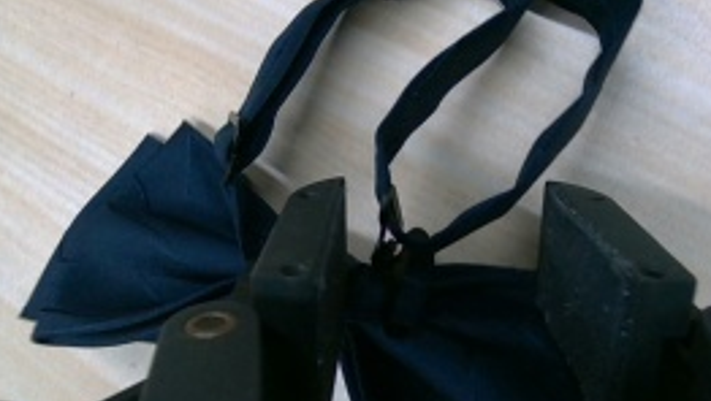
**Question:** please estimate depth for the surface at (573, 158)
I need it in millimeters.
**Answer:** The camera is 115 mm from the surface at (573, 158).

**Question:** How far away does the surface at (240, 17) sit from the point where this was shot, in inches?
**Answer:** It's about 5.5 in away.

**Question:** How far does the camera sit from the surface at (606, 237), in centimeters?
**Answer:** Approximately 7.6 cm.

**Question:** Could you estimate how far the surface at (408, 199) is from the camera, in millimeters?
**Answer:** Close to 124 mm.

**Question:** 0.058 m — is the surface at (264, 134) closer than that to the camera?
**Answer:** no

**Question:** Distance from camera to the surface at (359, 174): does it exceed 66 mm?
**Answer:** yes

